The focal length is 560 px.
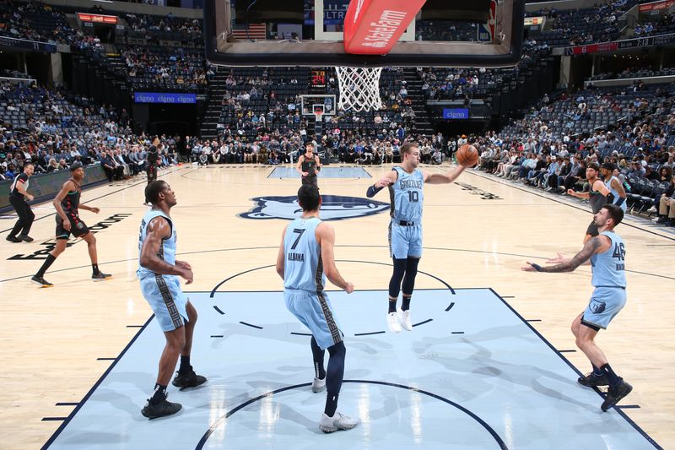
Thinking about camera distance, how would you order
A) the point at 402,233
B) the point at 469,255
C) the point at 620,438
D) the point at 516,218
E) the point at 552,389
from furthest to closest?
the point at 516,218 → the point at 469,255 → the point at 402,233 → the point at 552,389 → the point at 620,438

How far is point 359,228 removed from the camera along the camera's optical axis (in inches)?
436

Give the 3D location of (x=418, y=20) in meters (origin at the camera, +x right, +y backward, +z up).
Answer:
(0.93, -6.38, 2.34)

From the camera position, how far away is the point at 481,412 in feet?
13.1

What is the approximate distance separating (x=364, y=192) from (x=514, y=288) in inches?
391

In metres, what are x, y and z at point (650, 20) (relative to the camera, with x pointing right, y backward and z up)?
(18.89, -33.69, 12.34)

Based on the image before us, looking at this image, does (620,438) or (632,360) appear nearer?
(620,438)

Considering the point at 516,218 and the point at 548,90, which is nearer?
the point at 516,218

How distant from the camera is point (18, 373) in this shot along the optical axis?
4637 mm

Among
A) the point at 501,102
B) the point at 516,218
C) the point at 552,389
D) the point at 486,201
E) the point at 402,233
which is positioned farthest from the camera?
the point at 501,102

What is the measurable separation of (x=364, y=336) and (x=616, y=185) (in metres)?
3.76

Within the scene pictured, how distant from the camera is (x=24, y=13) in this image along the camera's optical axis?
1284 inches

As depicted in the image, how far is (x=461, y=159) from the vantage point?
18.5ft

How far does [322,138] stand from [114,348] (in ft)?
85.4

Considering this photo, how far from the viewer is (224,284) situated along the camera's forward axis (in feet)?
23.8

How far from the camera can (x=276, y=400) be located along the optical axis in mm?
4160

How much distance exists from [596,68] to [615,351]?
117 feet

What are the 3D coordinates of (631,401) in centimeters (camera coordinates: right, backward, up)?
(220, -418, -132)

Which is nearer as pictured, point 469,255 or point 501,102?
point 469,255

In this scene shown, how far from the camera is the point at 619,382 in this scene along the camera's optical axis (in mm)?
3959

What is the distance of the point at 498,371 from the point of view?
4676 mm

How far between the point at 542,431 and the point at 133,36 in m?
39.5

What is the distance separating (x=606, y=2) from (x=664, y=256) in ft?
114
